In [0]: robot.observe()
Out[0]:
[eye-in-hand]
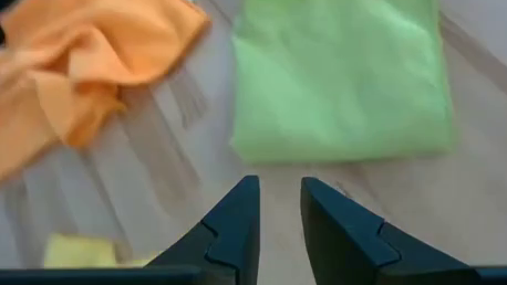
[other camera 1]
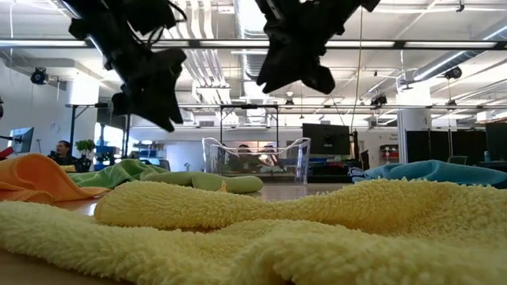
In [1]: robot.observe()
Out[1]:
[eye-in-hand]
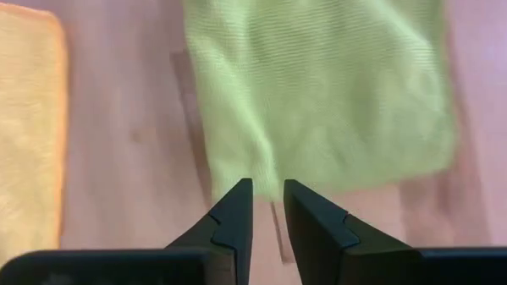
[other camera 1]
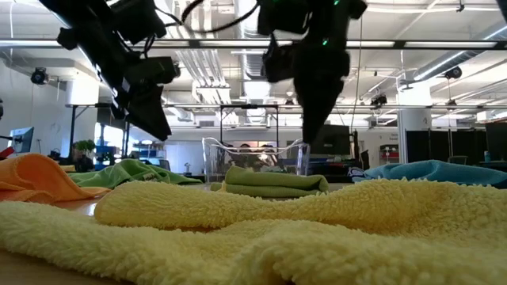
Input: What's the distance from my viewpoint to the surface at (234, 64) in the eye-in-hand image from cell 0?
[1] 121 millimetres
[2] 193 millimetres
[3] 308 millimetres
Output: [3] 308 millimetres
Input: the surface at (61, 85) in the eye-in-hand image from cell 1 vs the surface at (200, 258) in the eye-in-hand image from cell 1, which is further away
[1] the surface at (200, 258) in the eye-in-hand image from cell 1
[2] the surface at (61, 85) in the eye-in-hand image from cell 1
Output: [2] the surface at (61, 85) in the eye-in-hand image from cell 1
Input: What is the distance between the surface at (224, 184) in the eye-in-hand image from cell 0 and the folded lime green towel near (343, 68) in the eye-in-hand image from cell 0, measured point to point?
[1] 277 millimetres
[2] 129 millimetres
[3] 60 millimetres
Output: [2] 129 millimetres
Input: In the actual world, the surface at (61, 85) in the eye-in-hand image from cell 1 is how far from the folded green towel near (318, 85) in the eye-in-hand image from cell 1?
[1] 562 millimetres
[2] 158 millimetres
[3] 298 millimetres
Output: [2] 158 millimetres
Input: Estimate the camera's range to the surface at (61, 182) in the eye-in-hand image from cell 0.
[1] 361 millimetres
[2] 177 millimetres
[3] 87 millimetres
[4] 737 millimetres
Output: [1] 361 millimetres
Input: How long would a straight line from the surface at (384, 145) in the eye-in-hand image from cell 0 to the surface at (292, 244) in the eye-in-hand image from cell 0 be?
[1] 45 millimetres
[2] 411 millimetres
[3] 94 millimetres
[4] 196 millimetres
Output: [3] 94 millimetres
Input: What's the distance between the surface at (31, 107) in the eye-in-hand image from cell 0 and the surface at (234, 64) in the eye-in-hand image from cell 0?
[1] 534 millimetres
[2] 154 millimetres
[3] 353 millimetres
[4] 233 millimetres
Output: [4] 233 millimetres
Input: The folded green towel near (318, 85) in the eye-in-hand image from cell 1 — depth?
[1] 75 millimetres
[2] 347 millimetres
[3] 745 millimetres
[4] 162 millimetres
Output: [4] 162 millimetres
